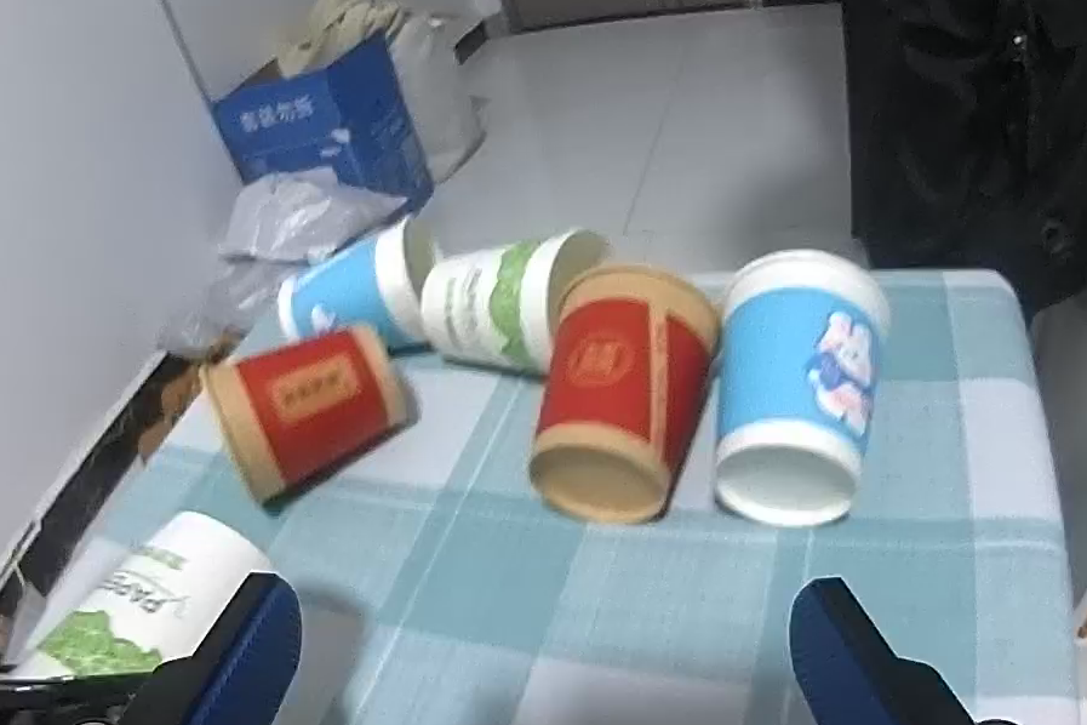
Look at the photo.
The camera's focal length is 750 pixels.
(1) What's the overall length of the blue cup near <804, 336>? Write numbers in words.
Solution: eleven centimetres
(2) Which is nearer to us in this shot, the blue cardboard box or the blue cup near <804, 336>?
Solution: the blue cup
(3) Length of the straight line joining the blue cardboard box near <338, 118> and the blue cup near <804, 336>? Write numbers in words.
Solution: one hundred twenty-three centimetres
